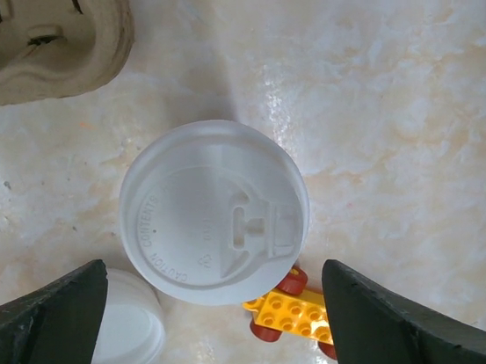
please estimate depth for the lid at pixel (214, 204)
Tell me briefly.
Roughly 16.5 centimetres from the viewpoint.
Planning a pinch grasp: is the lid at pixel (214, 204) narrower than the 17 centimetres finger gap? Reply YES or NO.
YES.
